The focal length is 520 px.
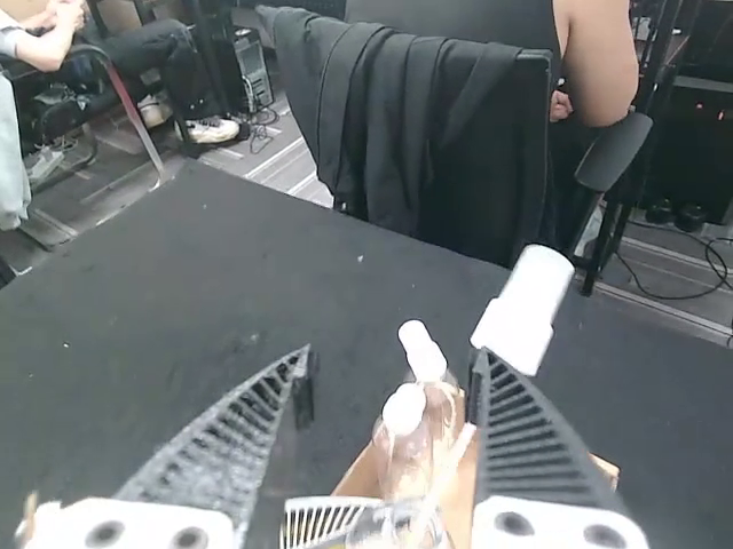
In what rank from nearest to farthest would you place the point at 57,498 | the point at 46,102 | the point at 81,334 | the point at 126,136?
the point at 57,498, the point at 81,334, the point at 46,102, the point at 126,136

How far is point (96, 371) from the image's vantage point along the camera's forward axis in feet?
1.640

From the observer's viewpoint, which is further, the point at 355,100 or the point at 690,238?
the point at 690,238

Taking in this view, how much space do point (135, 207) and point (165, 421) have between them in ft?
1.087

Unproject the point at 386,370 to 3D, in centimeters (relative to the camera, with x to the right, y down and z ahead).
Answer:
(2.4, 9.1, 46.4)

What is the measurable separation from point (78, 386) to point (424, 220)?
1.539 ft

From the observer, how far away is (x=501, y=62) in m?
0.555

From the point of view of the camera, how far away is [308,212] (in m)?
0.628

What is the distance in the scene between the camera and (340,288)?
0.537 metres

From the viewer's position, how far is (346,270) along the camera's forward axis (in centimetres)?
55.4

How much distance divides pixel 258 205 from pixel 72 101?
1.358m

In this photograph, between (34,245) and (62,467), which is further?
(34,245)

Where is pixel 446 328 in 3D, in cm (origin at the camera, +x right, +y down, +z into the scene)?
(8.1, 5.7, 48.6)

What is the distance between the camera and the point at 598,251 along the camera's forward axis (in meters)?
1.233

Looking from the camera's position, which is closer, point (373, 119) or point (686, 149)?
point (373, 119)

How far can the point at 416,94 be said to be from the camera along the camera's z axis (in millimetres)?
610

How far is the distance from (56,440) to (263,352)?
0.624 feet

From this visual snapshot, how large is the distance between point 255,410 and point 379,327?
0.396 metres

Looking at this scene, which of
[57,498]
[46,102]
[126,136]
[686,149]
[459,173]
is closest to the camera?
[57,498]

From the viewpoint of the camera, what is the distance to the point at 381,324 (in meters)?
0.499

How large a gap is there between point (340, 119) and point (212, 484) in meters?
0.622

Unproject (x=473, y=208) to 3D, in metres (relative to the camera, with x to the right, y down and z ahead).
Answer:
(0.152, -0.079, 0.694)

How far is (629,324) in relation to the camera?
0.471 metres
